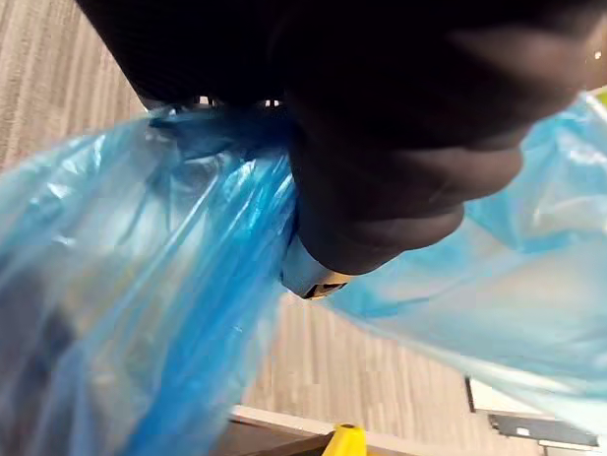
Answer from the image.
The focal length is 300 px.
- Can you see whether the surface at x=170, y=102 or the surface at x=32, y=271 is farther from the camera?
= surface at x=32, y=271
- Let me check the distance from the surface at x=170, y=102 to the surface at x=28, y=302. Answer in centimeters. A rough figure will do.
= 14
- Which is the more faraway one, the surface at x=28, y=302 or the surface at x=449, y=232?
= surface at x=28, y=302
- Give me the range from the camera to the surface at x=12, y=305. Answer in centimeters. A rough figure will do.
= 15
